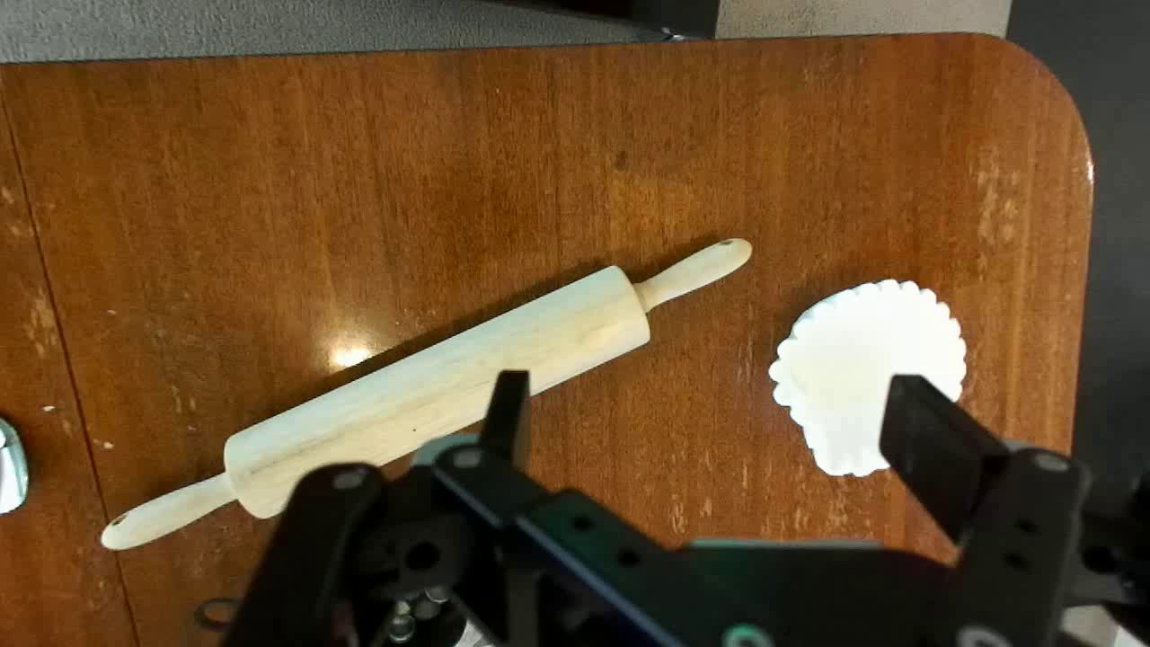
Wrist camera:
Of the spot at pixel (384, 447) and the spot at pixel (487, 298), the spot at pixel (384, 447) is higher.
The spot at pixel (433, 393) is 54 mm above the table.
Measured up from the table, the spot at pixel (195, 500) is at 37 mm.
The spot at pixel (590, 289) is 43 mm above the table.
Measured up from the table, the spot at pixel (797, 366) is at 40 mm.
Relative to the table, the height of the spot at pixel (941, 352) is 48 mm.
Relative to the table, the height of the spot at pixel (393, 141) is 0 mm.
